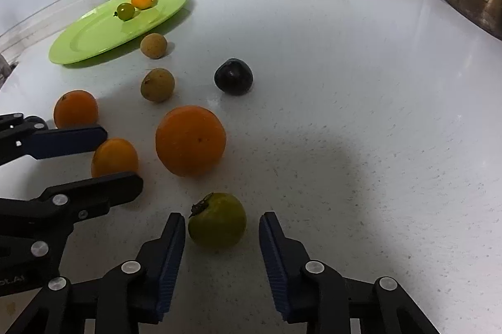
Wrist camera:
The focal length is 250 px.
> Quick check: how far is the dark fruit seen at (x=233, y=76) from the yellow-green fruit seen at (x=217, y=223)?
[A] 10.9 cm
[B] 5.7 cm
[A] 10.9 cm
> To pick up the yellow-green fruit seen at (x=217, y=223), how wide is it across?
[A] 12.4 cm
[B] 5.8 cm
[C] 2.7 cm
[C] 2.7 cm
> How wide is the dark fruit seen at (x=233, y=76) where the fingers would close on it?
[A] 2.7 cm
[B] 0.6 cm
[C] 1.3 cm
[A] 2.7 cm
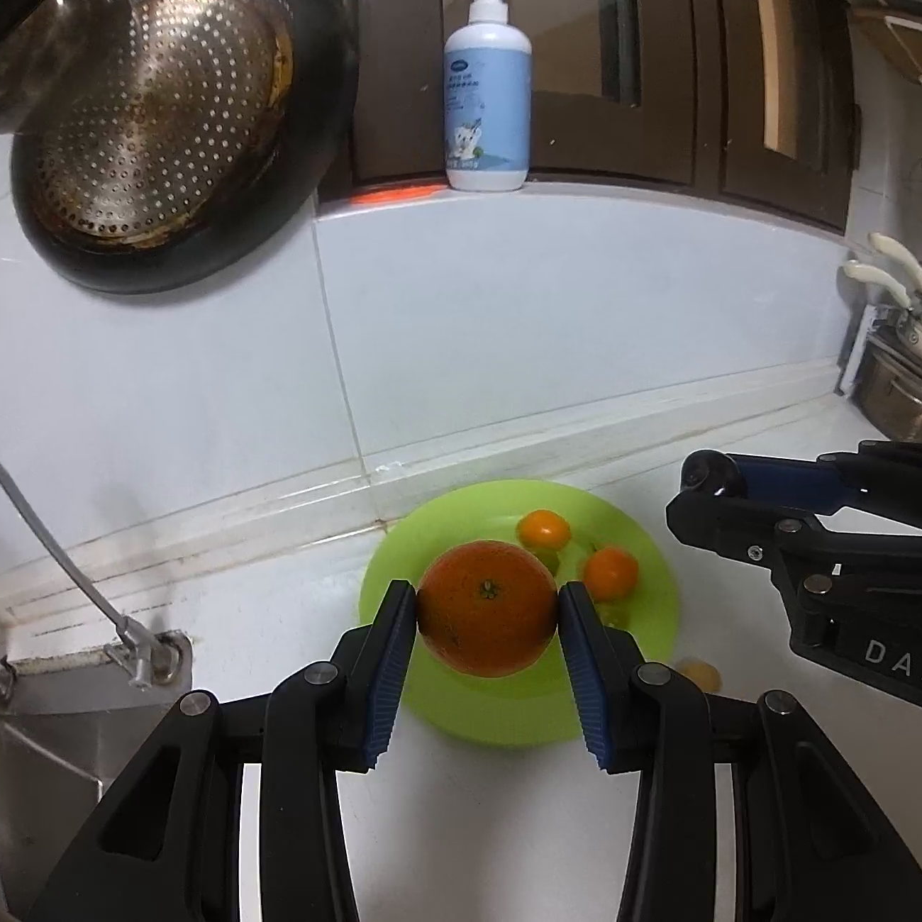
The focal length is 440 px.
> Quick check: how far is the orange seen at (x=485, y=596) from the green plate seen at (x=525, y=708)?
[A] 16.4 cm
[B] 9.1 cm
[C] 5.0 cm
[A] 16.4 cm
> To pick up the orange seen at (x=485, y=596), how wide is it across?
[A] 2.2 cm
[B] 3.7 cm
[B] 3.7 cm
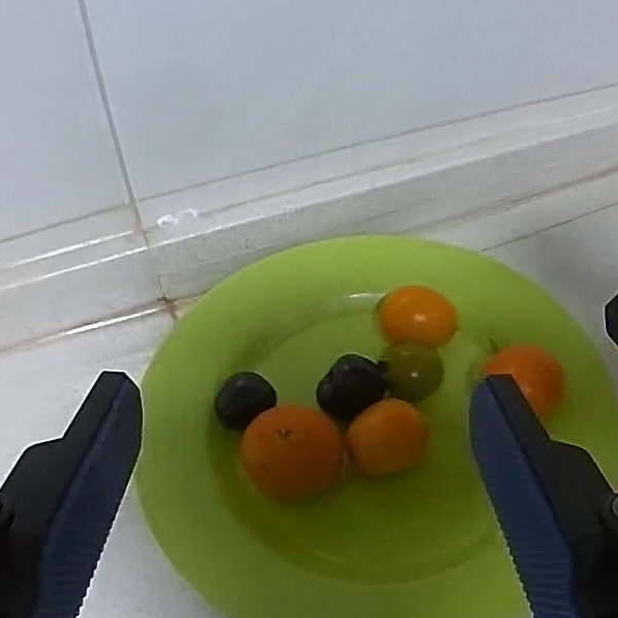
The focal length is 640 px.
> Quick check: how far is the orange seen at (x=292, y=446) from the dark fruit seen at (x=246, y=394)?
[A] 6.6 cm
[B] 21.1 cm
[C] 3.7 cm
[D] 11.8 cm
[C] 3.7 cm
